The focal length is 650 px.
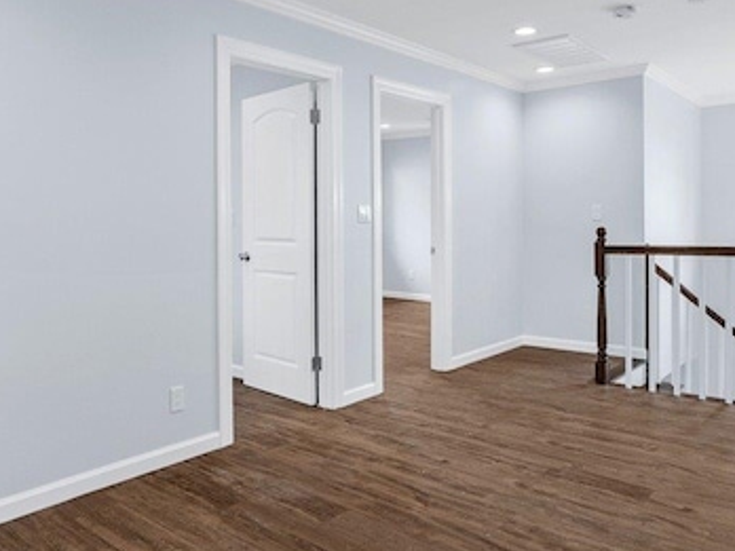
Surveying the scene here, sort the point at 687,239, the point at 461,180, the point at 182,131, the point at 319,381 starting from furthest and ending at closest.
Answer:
the point at 687,239
the point at 461,180
the point at 319,381
the point at 182,131

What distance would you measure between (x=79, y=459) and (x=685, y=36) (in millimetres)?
4592

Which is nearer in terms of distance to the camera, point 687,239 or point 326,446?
point 326,446

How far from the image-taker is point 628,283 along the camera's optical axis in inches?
196

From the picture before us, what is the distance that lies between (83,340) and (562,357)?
3955mm

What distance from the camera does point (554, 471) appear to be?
318cm

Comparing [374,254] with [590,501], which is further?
[374,254]

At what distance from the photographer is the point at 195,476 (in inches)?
125

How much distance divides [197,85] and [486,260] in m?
3.08

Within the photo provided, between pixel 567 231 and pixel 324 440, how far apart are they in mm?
3200

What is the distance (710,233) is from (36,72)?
666cm

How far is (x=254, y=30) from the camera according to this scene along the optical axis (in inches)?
140

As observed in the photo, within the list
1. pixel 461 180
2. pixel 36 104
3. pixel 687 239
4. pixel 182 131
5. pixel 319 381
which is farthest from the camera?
pixel 687 239

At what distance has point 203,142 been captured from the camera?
3336 mm

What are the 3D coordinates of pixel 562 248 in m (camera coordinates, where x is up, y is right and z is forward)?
(0.26, 1.74, 5.81)

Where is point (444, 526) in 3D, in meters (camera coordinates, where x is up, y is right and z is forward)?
(-0.98, 0.30, 2.65)

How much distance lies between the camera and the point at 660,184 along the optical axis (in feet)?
18.7

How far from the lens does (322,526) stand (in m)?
2.66

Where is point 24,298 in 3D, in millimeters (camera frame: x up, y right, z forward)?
(-91, -1424, 2714)

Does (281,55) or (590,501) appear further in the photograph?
(281,55)

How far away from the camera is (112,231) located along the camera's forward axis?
118 inches

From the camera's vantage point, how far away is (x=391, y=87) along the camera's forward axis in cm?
451

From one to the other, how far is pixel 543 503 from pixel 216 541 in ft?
4.43
